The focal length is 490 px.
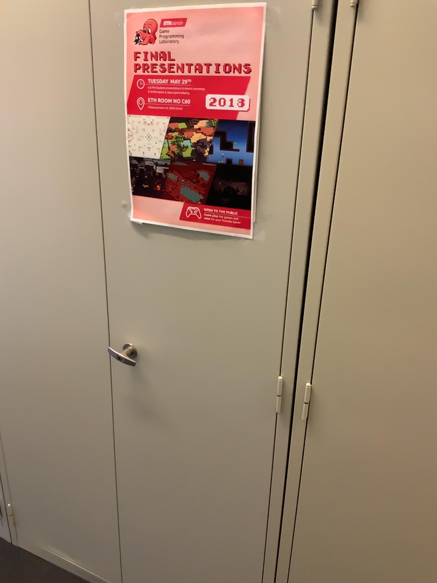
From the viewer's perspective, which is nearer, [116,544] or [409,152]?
[409,152]

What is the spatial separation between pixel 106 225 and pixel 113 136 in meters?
0.21

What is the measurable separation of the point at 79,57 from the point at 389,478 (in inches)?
44.0

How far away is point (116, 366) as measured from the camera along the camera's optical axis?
4.23ft

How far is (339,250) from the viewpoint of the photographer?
928 mm

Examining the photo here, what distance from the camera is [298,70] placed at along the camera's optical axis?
86 cm

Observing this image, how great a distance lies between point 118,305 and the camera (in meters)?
1.22

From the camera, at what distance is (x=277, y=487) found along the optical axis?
1.17m

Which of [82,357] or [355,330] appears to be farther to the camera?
[82,357]

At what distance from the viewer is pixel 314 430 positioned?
108 cm

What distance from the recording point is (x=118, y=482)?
143 centimetres

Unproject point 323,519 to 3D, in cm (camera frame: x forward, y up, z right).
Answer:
(114, -55, 25)

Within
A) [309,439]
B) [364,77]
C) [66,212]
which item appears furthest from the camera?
[66,212]

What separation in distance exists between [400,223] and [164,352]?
2.08ft

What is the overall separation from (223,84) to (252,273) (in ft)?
1.23

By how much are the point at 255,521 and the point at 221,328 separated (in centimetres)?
53

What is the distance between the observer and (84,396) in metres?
1.39

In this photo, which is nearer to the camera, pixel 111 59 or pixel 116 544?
pixel 111 59

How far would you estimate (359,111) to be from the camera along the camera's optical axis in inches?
32.9

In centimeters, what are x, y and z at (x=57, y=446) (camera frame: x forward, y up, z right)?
(152, -50, -50)

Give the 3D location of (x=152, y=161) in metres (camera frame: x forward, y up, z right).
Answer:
(1.03, 0.26, -0.14)

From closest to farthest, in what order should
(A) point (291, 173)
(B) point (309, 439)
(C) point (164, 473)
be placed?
(A) point (291, 173), (B) point (309, 439), (C) point (164, 473)

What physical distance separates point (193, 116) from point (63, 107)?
34cm
